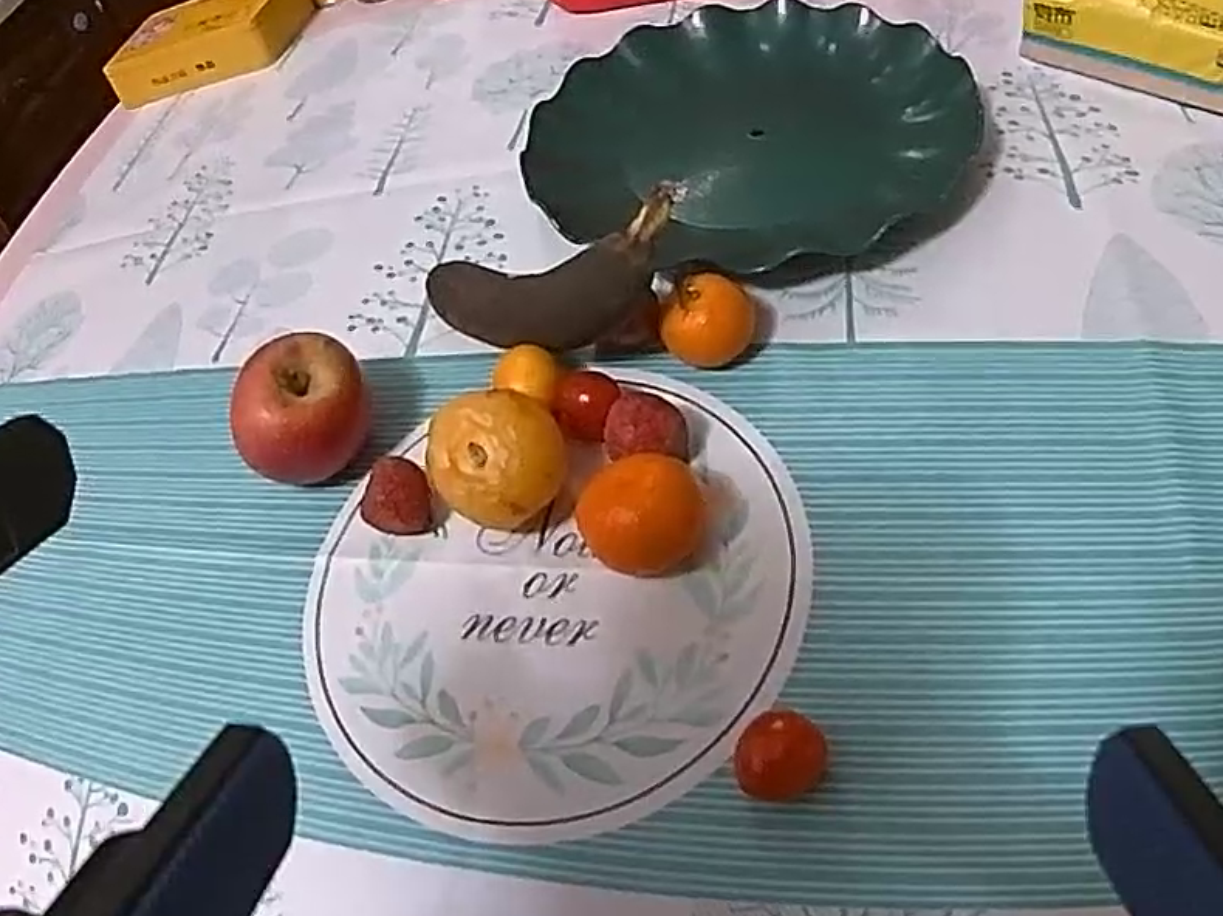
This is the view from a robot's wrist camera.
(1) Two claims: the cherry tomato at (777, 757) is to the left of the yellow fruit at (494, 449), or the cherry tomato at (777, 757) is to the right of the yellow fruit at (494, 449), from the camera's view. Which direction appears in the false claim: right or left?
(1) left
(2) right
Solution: (1)
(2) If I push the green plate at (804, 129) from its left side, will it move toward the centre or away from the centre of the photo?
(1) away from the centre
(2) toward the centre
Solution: (1)
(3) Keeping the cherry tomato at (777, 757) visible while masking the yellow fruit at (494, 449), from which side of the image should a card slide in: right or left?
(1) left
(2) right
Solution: (1)
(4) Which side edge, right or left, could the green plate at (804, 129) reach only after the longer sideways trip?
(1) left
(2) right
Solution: (1)
